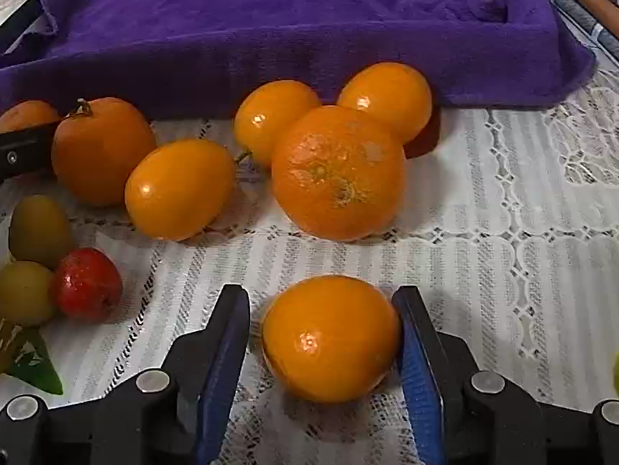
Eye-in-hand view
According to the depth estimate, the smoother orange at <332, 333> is 9.3 centimeters from the camera.
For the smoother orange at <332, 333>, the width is 3.2 centimeters.
